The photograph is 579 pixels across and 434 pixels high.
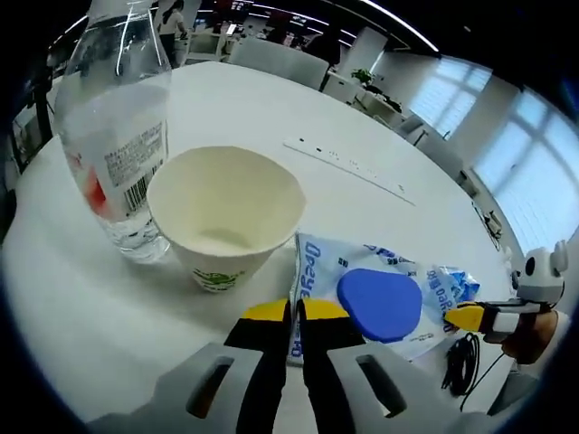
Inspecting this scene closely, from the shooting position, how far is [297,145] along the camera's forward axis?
11.60 inches

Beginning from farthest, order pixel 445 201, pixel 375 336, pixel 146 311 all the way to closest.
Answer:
pixel 445 201, pixel 375 336, pixel 146 311

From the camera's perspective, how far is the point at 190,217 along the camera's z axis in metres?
0.110

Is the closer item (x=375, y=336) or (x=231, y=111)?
(x=375, y=336)

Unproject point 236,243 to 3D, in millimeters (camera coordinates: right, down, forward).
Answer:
(-45, 22, 141)

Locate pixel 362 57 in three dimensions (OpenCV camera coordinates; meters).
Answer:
(1.849, -4.335, 3.680)

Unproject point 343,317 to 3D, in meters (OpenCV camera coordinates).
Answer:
(0.024, 0.051, 0.082)

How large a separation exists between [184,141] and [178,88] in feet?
0.838

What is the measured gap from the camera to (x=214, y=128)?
24.5 cm

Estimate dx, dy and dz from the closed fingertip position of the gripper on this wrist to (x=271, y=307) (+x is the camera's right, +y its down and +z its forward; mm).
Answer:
(-10, 0, -30)

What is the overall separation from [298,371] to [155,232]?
135mm

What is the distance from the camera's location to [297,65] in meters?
0.711

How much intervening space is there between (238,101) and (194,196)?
1.094ft

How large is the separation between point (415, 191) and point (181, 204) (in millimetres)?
467

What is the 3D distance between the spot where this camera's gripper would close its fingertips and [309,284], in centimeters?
1.9

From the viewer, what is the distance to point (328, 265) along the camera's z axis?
0.505 ft

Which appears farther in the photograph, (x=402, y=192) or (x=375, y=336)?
(x=402, y=192)

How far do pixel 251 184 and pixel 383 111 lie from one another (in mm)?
3396

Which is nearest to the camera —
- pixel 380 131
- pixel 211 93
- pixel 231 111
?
pixel 231 111

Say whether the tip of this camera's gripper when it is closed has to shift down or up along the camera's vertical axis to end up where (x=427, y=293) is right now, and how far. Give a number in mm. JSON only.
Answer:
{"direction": "down", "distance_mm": 47}

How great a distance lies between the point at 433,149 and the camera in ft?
3.533

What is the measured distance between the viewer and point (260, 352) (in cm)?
6.0

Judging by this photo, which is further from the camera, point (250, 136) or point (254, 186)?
point (250, 136)

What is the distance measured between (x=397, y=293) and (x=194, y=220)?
189 millimetres

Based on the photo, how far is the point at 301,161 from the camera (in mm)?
269

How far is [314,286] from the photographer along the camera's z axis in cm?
13.8

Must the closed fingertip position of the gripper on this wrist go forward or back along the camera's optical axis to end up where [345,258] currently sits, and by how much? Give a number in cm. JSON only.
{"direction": "forward", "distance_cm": 4.1}
